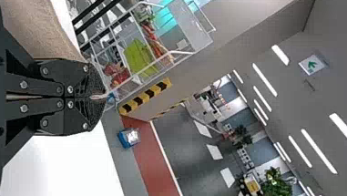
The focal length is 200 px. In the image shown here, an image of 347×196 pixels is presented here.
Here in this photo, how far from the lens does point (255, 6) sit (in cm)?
227.9

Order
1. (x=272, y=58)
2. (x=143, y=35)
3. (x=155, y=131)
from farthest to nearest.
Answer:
(x=272, y=58) > (x=155, y=131) > (x=143, y=35)

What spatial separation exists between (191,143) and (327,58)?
11.016 feet

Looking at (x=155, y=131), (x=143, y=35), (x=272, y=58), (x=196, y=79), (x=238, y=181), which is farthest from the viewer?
(x=238, y=181)

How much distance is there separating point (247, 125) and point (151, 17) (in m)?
13.376

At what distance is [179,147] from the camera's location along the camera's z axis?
4058 mm

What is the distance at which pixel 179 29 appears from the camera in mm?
2644

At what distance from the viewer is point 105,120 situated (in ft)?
7.406

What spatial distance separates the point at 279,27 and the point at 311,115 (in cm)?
292.7

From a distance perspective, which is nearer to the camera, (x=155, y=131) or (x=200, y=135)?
(x=155, y=131)

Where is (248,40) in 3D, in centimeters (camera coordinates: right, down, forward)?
(92.2, -71.1, 244.1)

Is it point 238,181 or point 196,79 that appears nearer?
point 196,79

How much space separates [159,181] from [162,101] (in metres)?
1.087

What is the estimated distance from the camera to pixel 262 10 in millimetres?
2235

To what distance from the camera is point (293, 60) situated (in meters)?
3.644

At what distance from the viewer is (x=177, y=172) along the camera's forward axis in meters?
3.293

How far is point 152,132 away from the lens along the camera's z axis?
324.2 centimetres

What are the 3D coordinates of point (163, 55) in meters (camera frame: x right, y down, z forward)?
(-0.091, -0.382, 1.760)

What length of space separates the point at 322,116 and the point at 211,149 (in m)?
3.678

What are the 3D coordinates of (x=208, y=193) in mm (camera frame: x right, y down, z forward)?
(717, 1971, 4124)

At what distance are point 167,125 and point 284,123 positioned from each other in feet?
17.329

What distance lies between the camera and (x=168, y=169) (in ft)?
9.911

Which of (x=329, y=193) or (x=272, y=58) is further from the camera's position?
(x=329, y=193)
